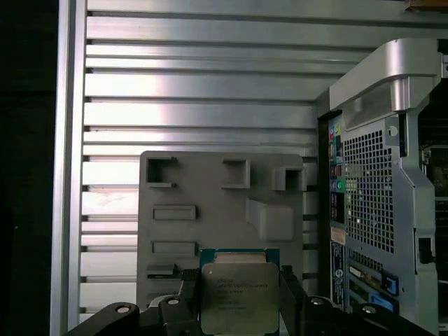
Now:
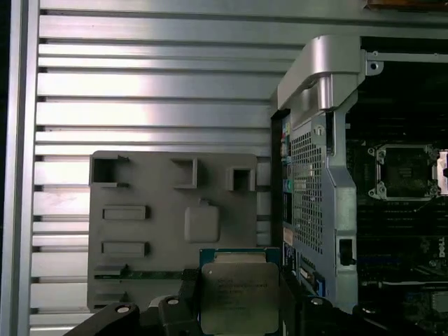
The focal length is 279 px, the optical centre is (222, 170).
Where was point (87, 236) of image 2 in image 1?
[136, 236]
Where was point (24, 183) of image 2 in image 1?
[72, 183]
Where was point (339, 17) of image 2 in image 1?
[381, 18]
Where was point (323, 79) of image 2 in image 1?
[397, 81]
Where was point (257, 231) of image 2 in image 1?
[303, 230]
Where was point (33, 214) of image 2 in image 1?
[81, 214]
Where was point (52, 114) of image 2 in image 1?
[99, 114]
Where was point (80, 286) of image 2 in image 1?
[129, 286]
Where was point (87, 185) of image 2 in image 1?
[134, 185]
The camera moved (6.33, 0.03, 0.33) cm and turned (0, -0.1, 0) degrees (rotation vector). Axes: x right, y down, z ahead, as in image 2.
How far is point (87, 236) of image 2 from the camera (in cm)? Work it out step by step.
Match in image 1: (136, 236)
Lens distortion: small
Corrected for the turn = (136, 236) rotated by (0, 0.1, 0) degrees = (137, 236)
Disparity in x = 137 - 87 = 50 px
Pixels from centre = 137 - 222 = -85 px
Depth = (focal length * move right - pixels from centre * move ahead) / disparity = (279 * 6.33 - (-85) * 0.33) / 50 = (1766.07 - (-28.05)) / 50 = 1794.12 / 50 = 35.9 cm
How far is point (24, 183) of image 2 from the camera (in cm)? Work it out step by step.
Match in image 1: (72, 183)
Lens distortion: small
Corrected for the turn = (72, 183) rotated by (0, 0.1, 0) degrees = (73, 183)
Disparity in x = 73 - 24 = 49 px
Pixels from centre = 73 - 222 = -149 px
Depth = (focal length * move right - pixels from centre * move ahead) / disparity = (279 * 6.33 - (-149) * 0.33) / 49 = (1766.07 - (-49.17)) / 49 = 1815.24 / 49 = 37.0 cm
